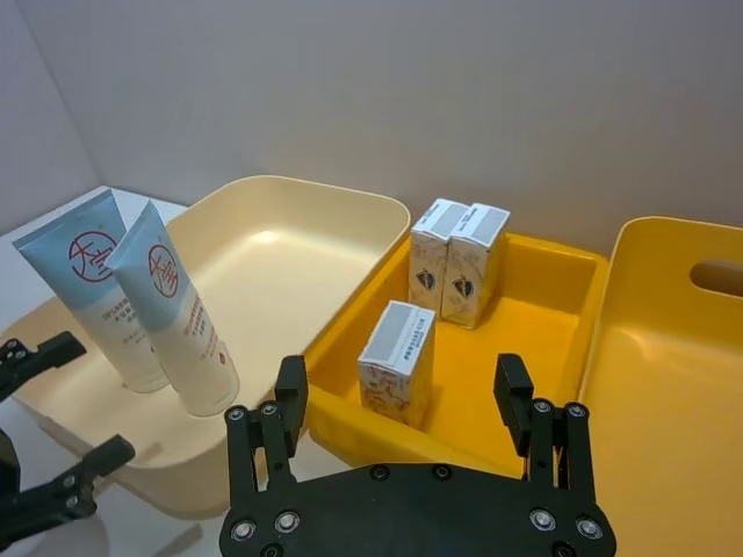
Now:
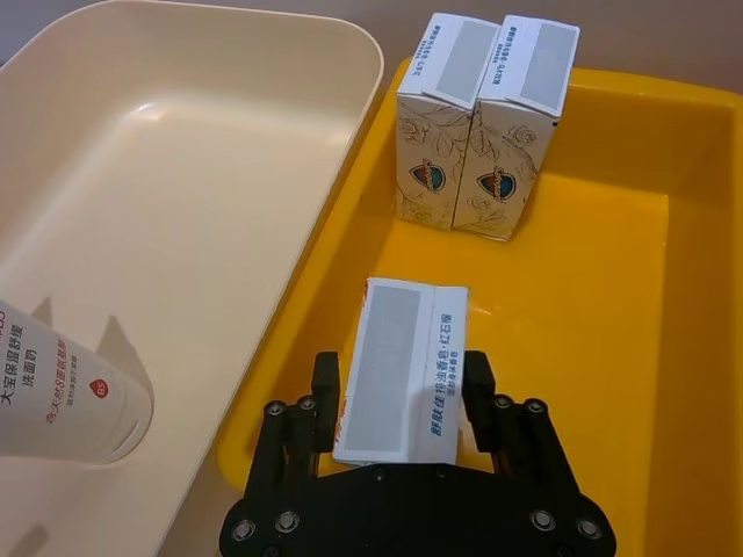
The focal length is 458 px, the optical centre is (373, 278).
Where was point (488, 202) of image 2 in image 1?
[459, 299]
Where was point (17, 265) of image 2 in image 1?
hidden
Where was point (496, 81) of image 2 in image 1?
[461, 229]
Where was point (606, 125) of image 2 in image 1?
[534, 267]
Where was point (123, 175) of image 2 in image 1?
[243, 268]
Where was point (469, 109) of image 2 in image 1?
[446, 240]
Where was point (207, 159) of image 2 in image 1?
[296, 266]
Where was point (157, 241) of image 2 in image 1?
[257, 306]
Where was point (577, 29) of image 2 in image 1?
[508, 212]
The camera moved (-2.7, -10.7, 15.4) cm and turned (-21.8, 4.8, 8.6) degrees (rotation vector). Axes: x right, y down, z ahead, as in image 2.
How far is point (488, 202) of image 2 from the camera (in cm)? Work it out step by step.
Same point in image 1: (459, 299)
Lens distortion: small
Without the rotation = (459, 299) rotated by (21.8, -4.8, -8.6) degrees = (412, 109)
Parallax in y = 109 - 202 = -93 px
Pixels from centre = 109 - 278 = -169 px
Depth = (focal length · move down - pixels from centre · move ahead) / parallax = (458 · (-10.7) - (-169) · 15.4) / (-93) = (-4900.6 - (-2602.6)) / (-93) = -2298 / (-93) = 24.7 cm
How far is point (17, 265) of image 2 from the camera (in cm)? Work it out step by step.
Same point in image 1: hidden, so can't triangulate
Depth by eye ≈ 30.9 cm
